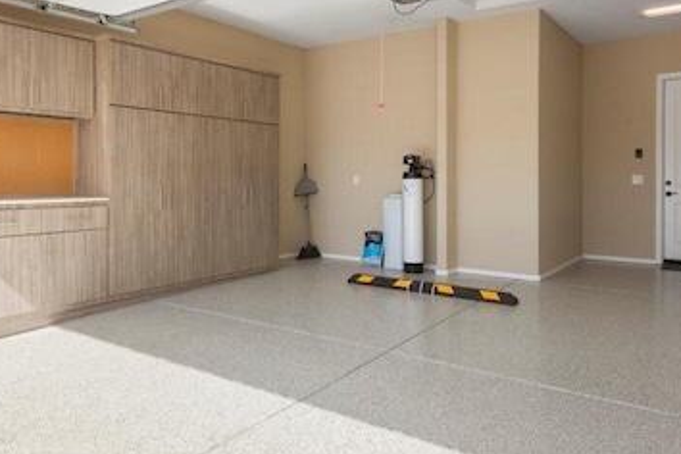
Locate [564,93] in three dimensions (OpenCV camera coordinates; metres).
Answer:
(2.81, -1.71, 6.99)

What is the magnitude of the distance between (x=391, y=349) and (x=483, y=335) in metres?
0.80

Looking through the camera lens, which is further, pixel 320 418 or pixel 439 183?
pixel 439 183

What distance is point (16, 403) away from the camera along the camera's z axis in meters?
2.99

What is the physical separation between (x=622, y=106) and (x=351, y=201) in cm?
386

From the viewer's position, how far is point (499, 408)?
3009 millimetres

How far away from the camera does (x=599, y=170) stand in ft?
25.5

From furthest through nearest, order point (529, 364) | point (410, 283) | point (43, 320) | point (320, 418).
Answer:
point (410, 283)
point (43, 320)
point (529, 364)
point (320, 418)

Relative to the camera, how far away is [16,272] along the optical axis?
421cm

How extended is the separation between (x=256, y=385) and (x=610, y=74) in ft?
21.9

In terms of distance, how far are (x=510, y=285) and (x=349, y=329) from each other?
8.08ft

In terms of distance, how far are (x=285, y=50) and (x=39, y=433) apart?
603cm

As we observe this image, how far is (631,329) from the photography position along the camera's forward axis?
4487 mm

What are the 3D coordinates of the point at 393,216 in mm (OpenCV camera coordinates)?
(651, -157, 7017)

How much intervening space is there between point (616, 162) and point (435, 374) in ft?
18.1

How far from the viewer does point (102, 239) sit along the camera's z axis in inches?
191

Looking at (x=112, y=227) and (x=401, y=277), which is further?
(x=401, y=277)

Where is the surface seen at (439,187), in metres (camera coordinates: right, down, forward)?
(1.17, -0.49, 6.66)

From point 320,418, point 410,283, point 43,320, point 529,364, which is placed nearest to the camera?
point 320,418

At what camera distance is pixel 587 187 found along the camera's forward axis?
7.88m

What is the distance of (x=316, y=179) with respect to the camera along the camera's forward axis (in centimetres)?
795

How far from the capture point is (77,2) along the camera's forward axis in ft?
14.4
